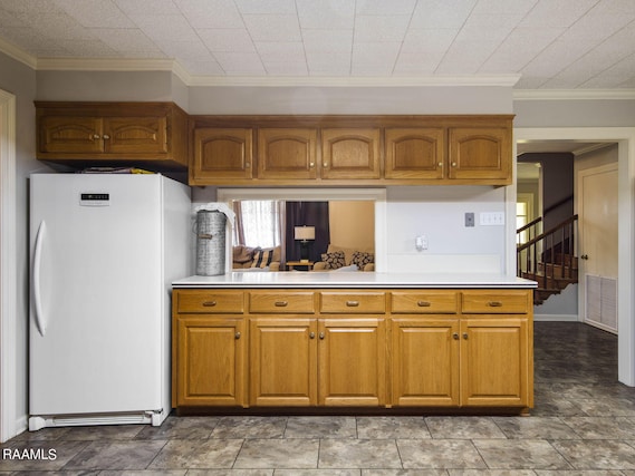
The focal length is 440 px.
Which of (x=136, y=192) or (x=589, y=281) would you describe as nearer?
(x=136, y=192)

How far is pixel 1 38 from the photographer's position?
2576 mm

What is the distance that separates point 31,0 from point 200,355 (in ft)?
7.13

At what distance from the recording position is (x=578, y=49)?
276 cm

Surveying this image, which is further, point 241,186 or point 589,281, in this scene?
point 589,281

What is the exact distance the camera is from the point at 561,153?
673 cm

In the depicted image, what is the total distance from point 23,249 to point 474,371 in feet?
9.80

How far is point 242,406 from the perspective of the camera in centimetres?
287

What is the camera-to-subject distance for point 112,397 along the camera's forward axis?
2.74m

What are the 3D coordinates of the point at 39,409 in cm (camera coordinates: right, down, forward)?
(-173, 107, 273)

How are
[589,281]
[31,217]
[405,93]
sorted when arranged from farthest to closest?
[589,281] > [405,93] > [31,217]

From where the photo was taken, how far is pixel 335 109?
3.28 metres

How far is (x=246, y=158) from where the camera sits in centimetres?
320

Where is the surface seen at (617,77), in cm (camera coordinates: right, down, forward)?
(221, -119, 325)

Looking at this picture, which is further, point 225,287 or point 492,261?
point 492,261

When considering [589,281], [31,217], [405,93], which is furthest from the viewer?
[589,281]

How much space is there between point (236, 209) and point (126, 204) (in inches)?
131

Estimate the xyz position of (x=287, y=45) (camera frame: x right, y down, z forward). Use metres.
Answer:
(-0.19, -1.20, 2.72)

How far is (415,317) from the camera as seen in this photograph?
2869 millimetres

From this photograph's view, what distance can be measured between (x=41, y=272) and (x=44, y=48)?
1.40m

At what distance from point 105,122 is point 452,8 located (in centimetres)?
226

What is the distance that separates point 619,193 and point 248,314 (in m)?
3.15

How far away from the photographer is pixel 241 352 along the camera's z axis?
2872mm
